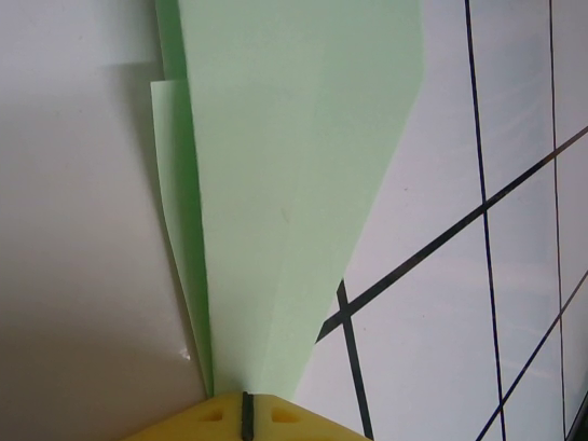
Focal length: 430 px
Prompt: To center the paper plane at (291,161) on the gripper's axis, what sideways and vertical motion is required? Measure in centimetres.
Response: right 1.0 centimetres; up 5.0 centimetres

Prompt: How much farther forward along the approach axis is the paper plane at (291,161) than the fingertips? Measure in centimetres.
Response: approx. 2.7 centimetres

